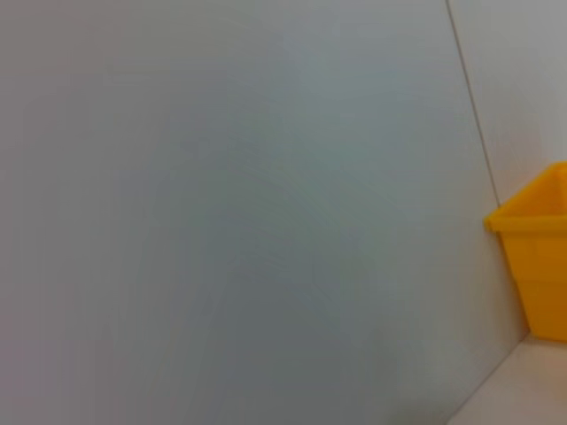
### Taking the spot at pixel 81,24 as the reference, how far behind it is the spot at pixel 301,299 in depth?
7.8 cm

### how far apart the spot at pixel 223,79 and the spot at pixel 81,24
7.7 cm

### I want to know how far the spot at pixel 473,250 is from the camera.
43.9 cm

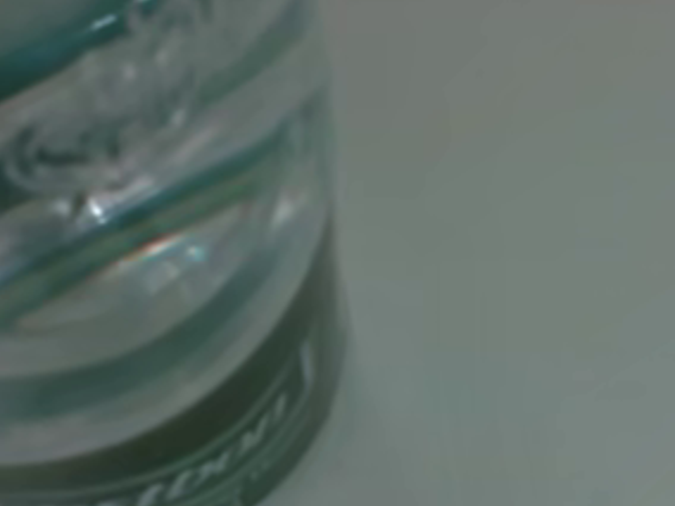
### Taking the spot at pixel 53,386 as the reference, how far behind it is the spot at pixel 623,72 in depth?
11.5 cm

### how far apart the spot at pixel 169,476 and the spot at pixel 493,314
8.2 cm

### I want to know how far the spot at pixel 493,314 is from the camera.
21.8 cm

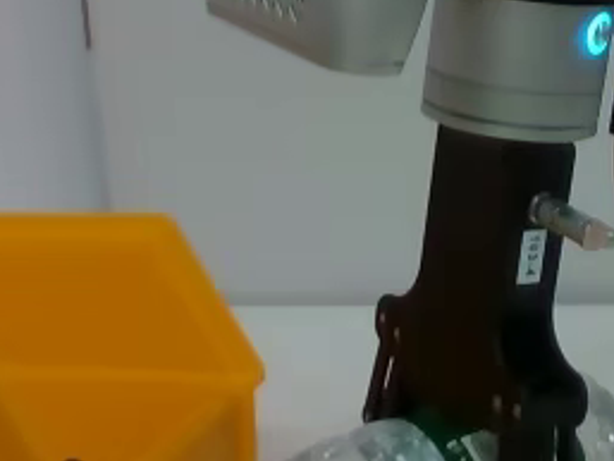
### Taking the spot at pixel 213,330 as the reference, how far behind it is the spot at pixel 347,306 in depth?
29.8 cm

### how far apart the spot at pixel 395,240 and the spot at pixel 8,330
30.7 cm

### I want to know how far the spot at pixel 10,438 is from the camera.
42.4 cm

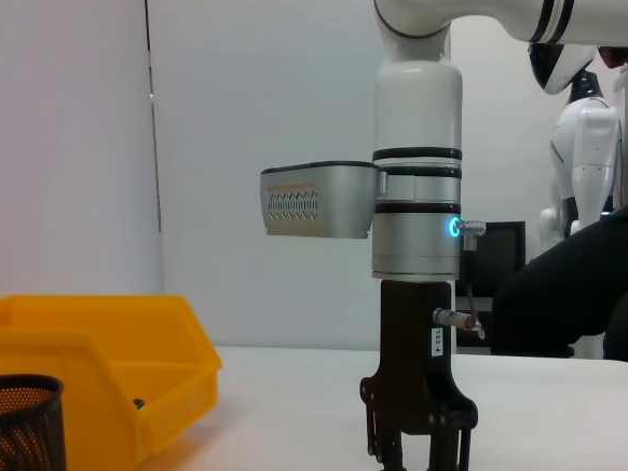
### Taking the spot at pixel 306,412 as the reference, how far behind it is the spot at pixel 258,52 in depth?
22.3 cm

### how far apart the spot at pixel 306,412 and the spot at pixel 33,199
34.4 cm

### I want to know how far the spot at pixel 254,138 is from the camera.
84.9 cm

